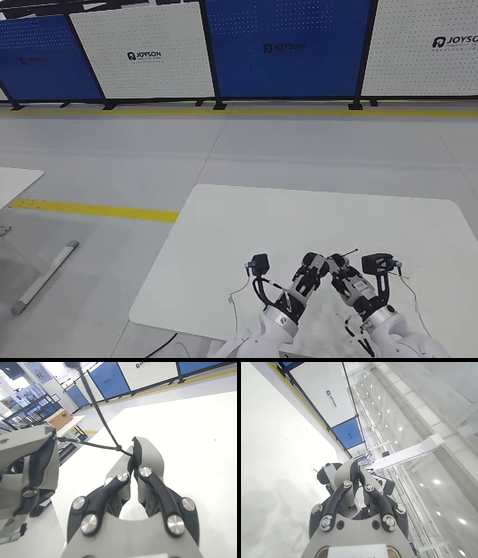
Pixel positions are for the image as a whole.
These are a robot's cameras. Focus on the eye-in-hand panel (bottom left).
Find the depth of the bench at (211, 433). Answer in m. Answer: It's roughly 0.23 m from the lens.
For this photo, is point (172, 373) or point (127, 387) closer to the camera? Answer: Point (172, 373).
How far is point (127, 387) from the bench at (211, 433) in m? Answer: Just about 2.85 m.
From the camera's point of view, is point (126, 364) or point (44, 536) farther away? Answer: My answer is point (126, 364).
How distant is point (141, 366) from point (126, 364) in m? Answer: Best guess: 0.34 m.
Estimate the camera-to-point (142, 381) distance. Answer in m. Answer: I'd say 2.14 m.
